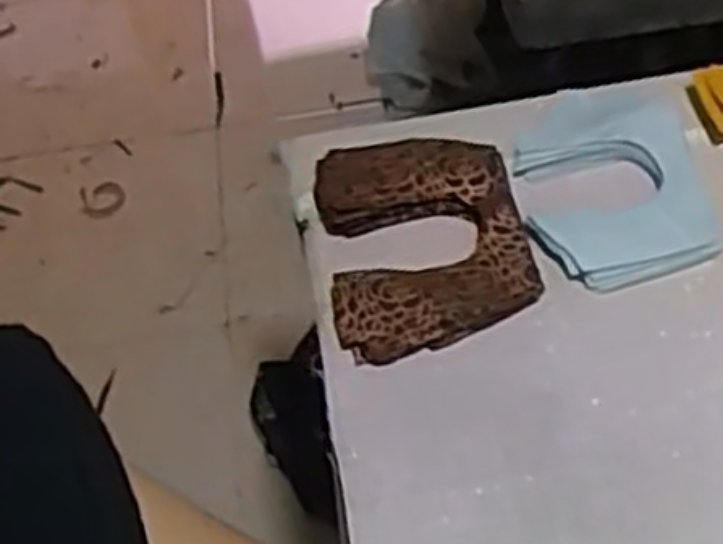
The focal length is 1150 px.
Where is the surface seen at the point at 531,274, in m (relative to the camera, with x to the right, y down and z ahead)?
(0.111, 0.002, 0.745)

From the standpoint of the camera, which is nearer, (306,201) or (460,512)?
(460,512)

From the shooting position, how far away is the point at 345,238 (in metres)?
0.802

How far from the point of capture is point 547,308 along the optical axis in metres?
0.744

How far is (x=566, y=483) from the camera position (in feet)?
2.196

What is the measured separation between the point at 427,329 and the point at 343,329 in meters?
0.054

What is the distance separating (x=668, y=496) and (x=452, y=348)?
16.4 centimetres

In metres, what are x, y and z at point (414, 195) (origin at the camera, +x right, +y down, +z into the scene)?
(0.037, -0.053, 0.789)

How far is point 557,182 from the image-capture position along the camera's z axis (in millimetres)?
811

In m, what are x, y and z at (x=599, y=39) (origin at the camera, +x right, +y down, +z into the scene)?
(0.193, -0.189, 0.933)

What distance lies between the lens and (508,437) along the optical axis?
27.19 inches

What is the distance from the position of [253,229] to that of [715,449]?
125.5cm

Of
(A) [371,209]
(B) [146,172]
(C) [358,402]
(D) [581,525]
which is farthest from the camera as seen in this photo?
(B) [146,172]

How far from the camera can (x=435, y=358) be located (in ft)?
2.394

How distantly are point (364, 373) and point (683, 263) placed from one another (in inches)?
8.76

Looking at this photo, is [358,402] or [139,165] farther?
[139,165]

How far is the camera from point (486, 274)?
2.429ft

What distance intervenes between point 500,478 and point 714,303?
0.613 feet

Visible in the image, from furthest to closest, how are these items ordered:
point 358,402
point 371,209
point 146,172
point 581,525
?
point 146,172
point 371,209
point 358,402
point 581,525

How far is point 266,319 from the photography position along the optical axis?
1.728 metres

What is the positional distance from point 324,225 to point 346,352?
0.108m

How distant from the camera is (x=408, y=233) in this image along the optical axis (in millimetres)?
798

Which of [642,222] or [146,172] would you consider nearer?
[642,222]
